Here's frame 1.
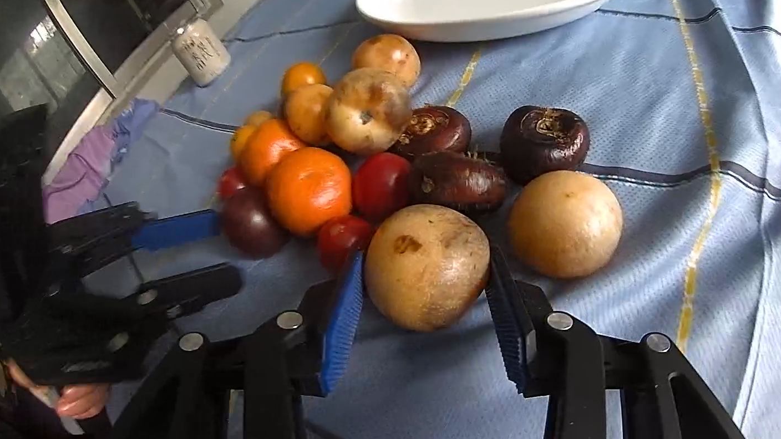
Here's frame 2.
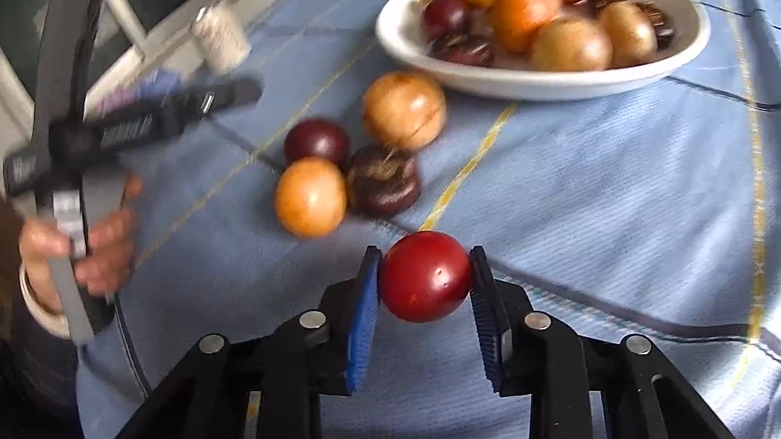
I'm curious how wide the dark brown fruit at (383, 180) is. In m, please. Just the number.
0.036
